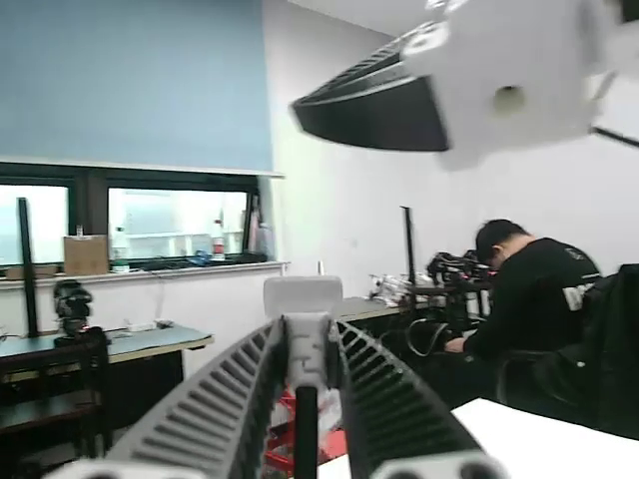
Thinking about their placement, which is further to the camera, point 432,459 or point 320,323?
point 320,323

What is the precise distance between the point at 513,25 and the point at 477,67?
0.49 inches

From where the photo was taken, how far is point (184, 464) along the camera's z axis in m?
0.08

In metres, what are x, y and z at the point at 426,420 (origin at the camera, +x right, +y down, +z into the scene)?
(0.023, 0.037, 0.090)

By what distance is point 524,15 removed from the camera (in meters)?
0.11

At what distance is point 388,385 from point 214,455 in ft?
0.14

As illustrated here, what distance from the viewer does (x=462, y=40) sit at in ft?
0.39

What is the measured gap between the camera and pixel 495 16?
0.11 metres

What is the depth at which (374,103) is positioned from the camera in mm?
139

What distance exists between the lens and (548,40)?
109 mm

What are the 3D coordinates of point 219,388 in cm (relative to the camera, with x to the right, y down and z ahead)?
(-2.0, 3.3, 9.8)

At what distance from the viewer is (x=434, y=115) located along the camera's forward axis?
0.13 metres

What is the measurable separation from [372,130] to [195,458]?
0.351 ft

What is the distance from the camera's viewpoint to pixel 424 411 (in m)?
0.09

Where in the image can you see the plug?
(302, 300)

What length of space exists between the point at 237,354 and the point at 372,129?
0.270ft
